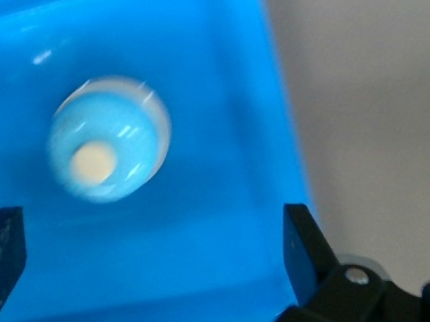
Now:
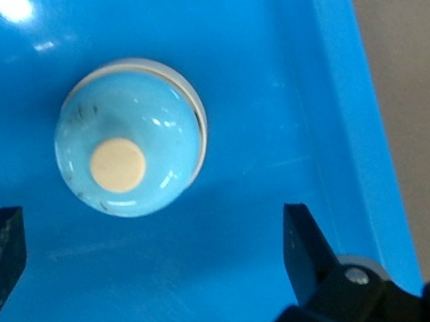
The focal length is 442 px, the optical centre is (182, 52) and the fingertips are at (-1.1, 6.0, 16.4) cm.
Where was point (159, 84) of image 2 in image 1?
[129, 101]
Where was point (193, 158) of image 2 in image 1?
[158, 151]
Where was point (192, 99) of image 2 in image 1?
[157, 105]
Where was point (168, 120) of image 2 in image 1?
[136, 126]
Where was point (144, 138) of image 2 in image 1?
[116, 141]
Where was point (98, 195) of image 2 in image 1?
[79, 185]
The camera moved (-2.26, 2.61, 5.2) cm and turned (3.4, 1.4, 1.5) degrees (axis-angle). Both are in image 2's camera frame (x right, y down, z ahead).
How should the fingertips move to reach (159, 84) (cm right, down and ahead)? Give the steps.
In image 1: (129, 101)
Lens distortion: small
Without the rotation = (129, 101) rotated by (-3.4, -1.4, -1.5) degrees = (119, 129)
Shift in y = 129 - 84 = 45 px
Pixels from centre = 129 - 52 = 77 px
Depth = (focal length × move down - pixels from centre × move ahead) / shift = (442 × 2.61 - 77 × 5.2) / 45 = (1153.62 - 400.4) / 45 = 753.22 / 45 = 16.7 cm
Right of the camera = (x - centre x) × depth / focal length = (159 - 182) × 16.7 / 442 = -0.9 cm
Down from the camera = (y - centre y) × depth / focal length = (84 - 52) × 16.7 / 442 = 1.2 cm
From the fingertips = (right, down, depth) - fingertips = (-0.9, 1.2, 16.7) - (-1.1, 6.0, 16.4) = (0.2, -4.8, 0.3) cm
Would the fingertips close on that exact spot? no
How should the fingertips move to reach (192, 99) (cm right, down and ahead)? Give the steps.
In image 1: (157, 105)
Lens distortion: small
Without the rotation = (157, 105) rotated by (-3.4, -1.4, -1.5) degrees = (148, 133)
Shift in x = 148 - 192 = -44 px
Pixels from centre = 148 - 182 = -34 px
Depth = (focal length × move right - pixels from centre × move ahead) / shift = (442 × (-2.26) - (-34) × 5.2) / (-44) = (-998.92 - (-176.8)) / (-44) = -822.12 / (-44) = 18.7 cm
Right of the camera = (x - centre x) × depth / focal length = (192 - 182) × 18.7 / 442 = 0.4 cm
Down from the camera = (y - centre y) × depth / focal length = (99 - 52) × 18.7 / 442 = 2.0 cm
From the fingertips = (right, down, depth) - fingertips = (0.4, 2.0, 18.7) - (-1.1, 6.0, 16.4) = (1.5, -4.0, 2.3) cm
Would the fingertips close on that exact spot? no
